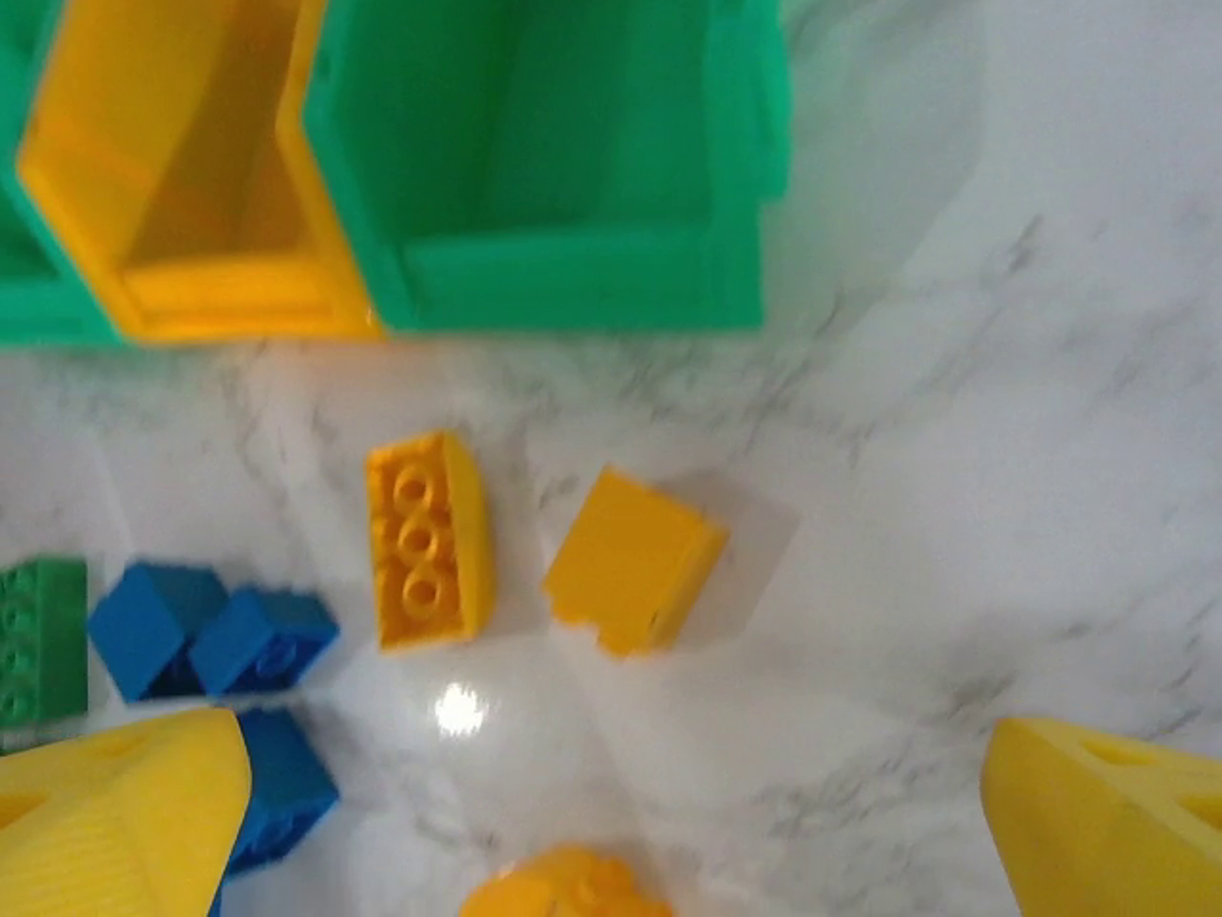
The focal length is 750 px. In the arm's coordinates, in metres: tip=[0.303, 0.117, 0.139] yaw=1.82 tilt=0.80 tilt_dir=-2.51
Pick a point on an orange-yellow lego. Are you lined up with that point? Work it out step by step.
Orange-yellow lego: pixel (430, 535)
Going straight down, the gripper lands at: (778, 722)
Offset right in the image ≈ -0.100 m
Offset up in the image ≈ 0.053 m
Image right, in the arm's axes = (cos(yaw), sin(yaw)) = (cos(1.82), sin(1.82)) = (-0.247, 0.969)
Image up, in the arm's axes = (-sin(yaw), cos(yaw)) = (-0.969, -0.247)
Move = offset right × image right + offset up × image up = -0.100 × (-0.247, 0.969) + 0.053 × (-0.969, -0.247) = (-0.027, -0.110) m
Goal = tip + move = (0.303, 0.117) + (-0.027, -0.110) = (0.276, 0.007) m
Length of the move = √((-0.027)² + (-0.110)²) = 0.113 m
Lined up (within 0.02 m)? 0.113 ≥ 0.02, so no
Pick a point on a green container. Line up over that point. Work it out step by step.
Green container: pixel (541, 163)
Going straight down, the gripper lands at: (778, 722)
Offset right in the image ≈ -0.069 m
Offset up in the image ≈ 0.187 m
Image right, in the arm's axes = (cos(yaw), sin(yaw)) = (cos(1.82), sin(1.82)) = (-0.247, 0.969)
Image up, in the arm's axes = (-sin(yaw), cos(yaw)) = (-0.969, -0.247)
Move = offset right × image right + offset up × image up = -0.069 × (-0.247, 0.969) + 0.187 × (-0.969, -0.247) = (-0.164, -0.113) m
Goal = tip + move = (0.303, 0.117) + (-0.164, -0.113) = (0.139, 0.004) m
Length of the move = √((-0.164)² + (-0.113)²) = 0.199 m
Lined up to begin with (within 0.02 m)? 0.199 ≥ 0.02, so no
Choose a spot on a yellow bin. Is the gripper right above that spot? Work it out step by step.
Yellow bin: pixel (167, 163)
Going straight down, the gripper lands at: (778, 722)
Offset right in the image ≈ -0.210 m
Offset up in the image ≈ 0.200 m
Image right, in the arm's axes = (cos(yaw), sin(yaw)) = (cos(1.82), sin(1.82)) = (-0.247, 0.969)
Image up, in the arm's axes = (-sin(yaw), cos(yaw)) = (-0.969, -0.247)
Move = offset right × image right + offset up × image up = -0.210 × (-0.247, 0.969) + 0.200 × (-0.969, -0.247) = (-0.142, -0.253) m
Goal = tip + move = (0.303, 0.117) + (-0.142, -0.253) = (0.161, -0.136) m
Length of the move = √((-0.142)² + (-0.253)²) = 0.290 m
Lined up (within 0.02 m)? 0.290 ≥ 0.02, so no
